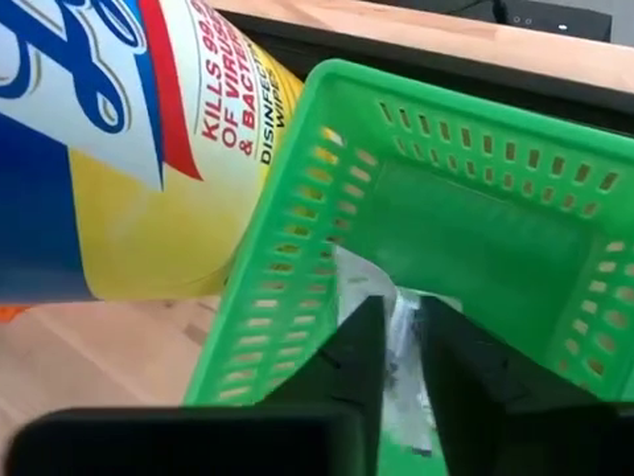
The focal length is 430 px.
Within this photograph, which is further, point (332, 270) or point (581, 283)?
point (332, 270)

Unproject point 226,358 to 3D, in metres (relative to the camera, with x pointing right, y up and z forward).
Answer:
(-0.030, -0.041, 0.150)

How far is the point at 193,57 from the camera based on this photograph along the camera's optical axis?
0.112 meters

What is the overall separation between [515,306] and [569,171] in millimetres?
57

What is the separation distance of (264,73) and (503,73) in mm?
88

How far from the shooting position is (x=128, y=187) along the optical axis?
3.99 inches

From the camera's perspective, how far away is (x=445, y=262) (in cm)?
16.4

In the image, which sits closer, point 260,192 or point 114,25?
point 114,25

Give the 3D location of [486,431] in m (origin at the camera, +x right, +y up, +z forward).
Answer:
(0.026, -0.030, 0.063)

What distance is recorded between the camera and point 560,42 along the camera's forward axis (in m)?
0.156

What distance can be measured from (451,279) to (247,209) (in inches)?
3.24

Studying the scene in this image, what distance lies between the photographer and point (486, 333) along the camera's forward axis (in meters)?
0.077

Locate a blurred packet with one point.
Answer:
(400, 336)

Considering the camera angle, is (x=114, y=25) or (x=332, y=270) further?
(x=332, y=270)

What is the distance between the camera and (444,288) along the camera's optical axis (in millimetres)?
164

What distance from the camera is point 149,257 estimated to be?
0.397 feet

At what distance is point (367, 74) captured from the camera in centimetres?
12.4
